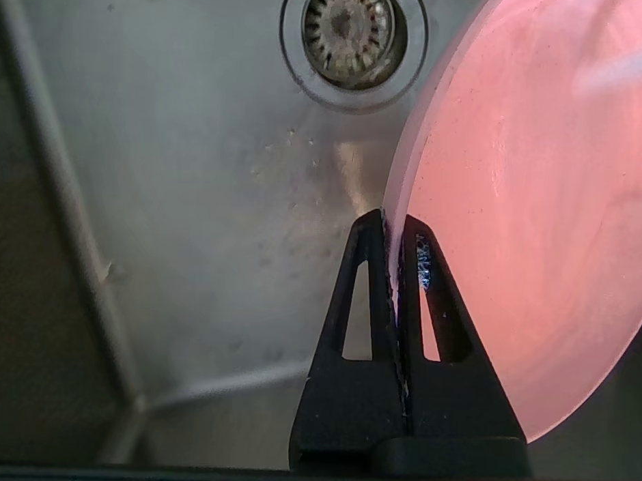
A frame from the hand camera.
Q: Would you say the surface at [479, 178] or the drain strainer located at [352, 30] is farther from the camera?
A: The drain strainer located at [352, 30].
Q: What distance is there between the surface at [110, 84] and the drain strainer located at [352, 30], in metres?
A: 0.185 m.
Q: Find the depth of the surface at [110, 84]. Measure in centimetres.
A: 32.8 cm.
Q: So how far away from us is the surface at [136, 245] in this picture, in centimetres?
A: 35.4 cm.
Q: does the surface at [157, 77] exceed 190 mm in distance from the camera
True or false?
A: True.
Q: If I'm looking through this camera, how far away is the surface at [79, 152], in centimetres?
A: 33.3 cm.
